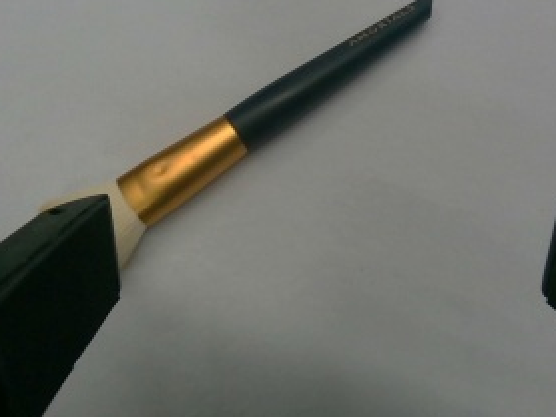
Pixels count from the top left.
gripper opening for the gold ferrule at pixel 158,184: 0.7 inches
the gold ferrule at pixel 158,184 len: 1.8 inches
